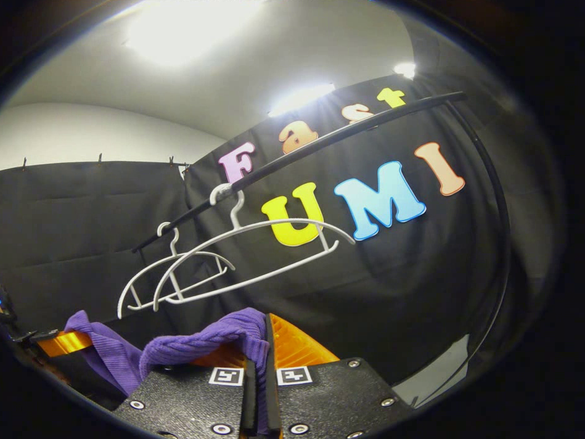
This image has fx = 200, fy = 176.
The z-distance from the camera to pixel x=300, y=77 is 193.6 cm.
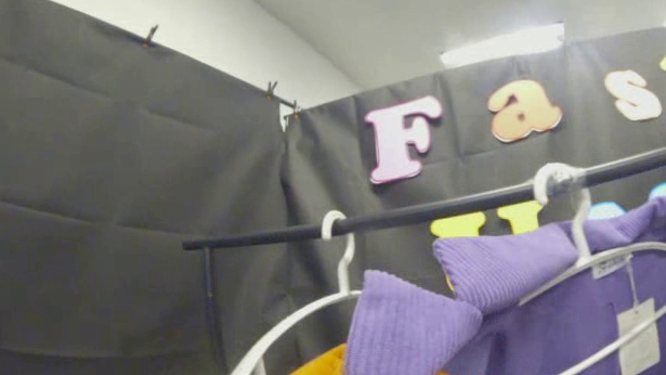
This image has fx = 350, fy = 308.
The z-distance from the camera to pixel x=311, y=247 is 110.6 cm.
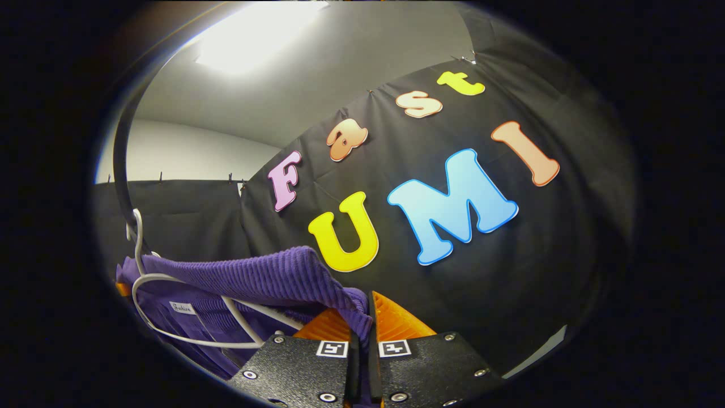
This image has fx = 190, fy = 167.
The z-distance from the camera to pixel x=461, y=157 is 51.6 cm.
